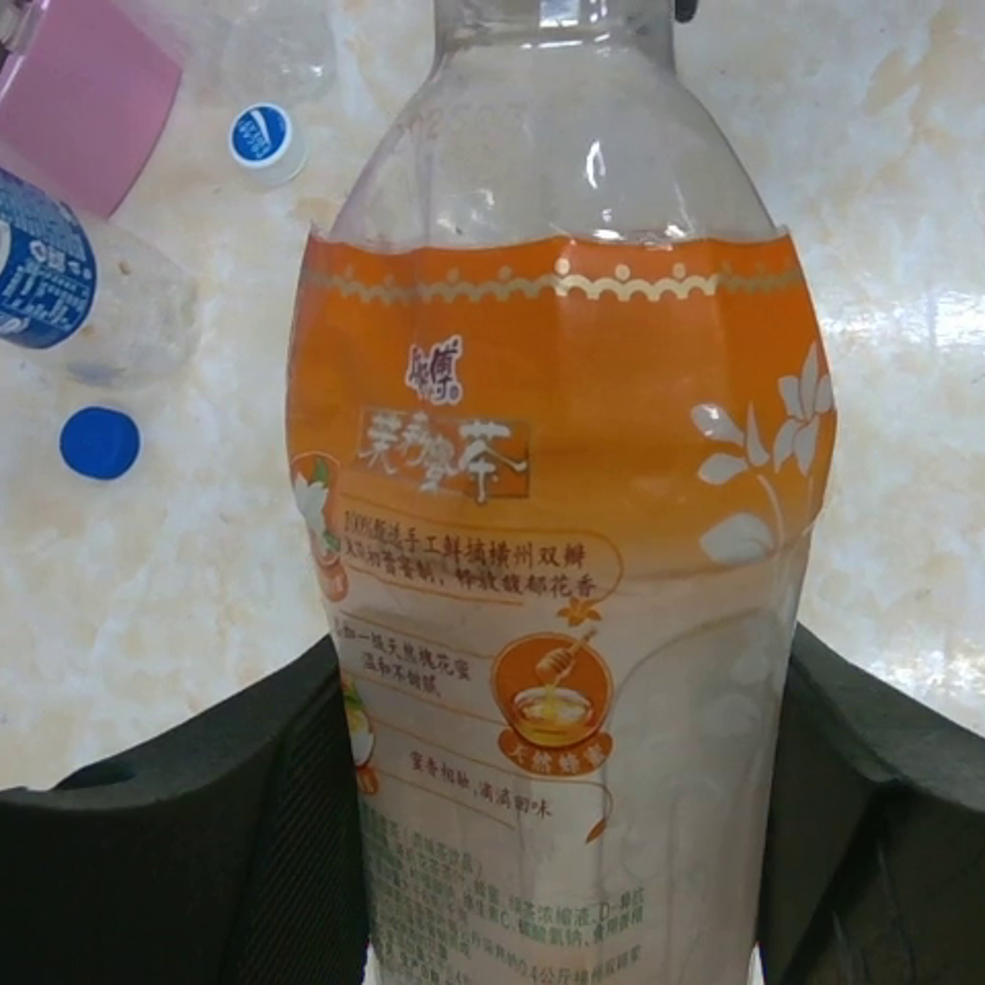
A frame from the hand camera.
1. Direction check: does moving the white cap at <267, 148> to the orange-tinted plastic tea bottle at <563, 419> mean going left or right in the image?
right
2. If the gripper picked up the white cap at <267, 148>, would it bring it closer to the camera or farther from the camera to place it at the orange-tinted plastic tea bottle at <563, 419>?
closer
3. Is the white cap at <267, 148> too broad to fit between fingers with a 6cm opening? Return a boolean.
false
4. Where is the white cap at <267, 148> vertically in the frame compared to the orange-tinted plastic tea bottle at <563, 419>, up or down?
up
